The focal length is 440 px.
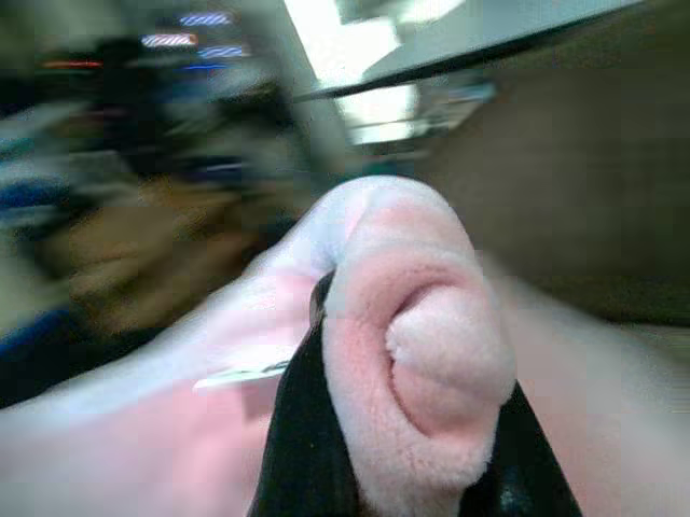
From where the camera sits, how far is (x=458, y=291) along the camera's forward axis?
6.2cm

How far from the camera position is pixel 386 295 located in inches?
2.39

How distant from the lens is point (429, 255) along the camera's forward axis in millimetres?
63

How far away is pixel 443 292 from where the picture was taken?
6.1 centimetres

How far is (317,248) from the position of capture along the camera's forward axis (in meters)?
0.11

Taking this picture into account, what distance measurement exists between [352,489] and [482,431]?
1.9cm

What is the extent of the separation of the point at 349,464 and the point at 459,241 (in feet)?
0.13

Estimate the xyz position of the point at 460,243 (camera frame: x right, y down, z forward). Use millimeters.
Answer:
(19, -2, 72)

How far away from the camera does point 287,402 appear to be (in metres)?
0.06

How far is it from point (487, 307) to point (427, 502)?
2.7 cm

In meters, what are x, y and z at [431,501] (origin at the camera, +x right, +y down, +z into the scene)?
(0.011, 0.031, 0.056)

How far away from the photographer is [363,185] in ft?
0.33

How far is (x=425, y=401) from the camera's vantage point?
0.185 ft

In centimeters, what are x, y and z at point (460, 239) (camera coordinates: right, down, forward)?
(2.0, -0.3, 7.4)

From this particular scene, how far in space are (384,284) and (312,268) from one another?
5.7 cm

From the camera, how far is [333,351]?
0.06 meters
